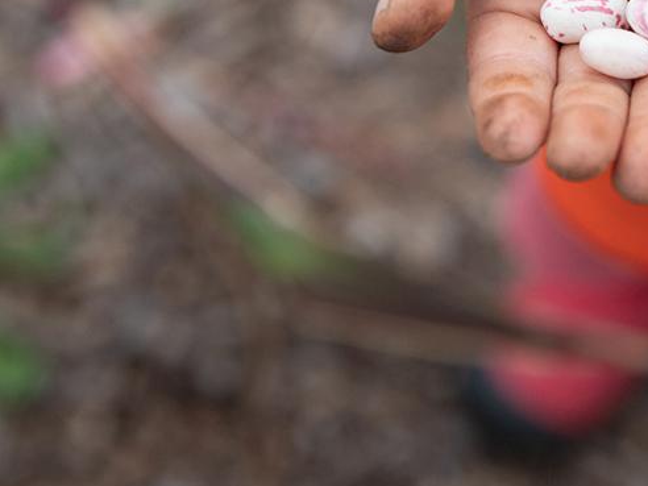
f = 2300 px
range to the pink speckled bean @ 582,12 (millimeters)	489
